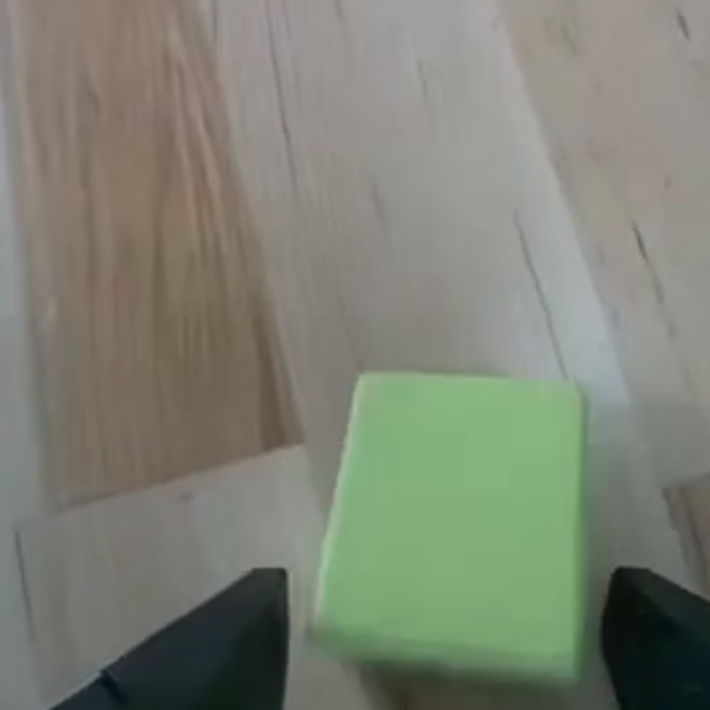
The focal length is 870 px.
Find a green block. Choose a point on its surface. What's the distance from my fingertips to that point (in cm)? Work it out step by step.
Where the fingertips would meet: pixel (467, 615), depth: about 11.0 cm
Green block: pixel (454, 526), depth: about 9.3 cm
Forward = object depth - fingertip depth = 9.3 - 11.0 = -1.7 cm
Right of the fingertips: about -0.3 cm
Down from the fingertips: about -1.2 cm
Straight-line distance = sqrt(forward^2 + right^2 + down^2) = sqrt((-1.7)^2 + (-0.3)^2 + (-1.2)^2) = 2.1 cm
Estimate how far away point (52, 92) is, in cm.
13.2
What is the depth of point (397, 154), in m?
0.122
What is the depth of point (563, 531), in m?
0.091
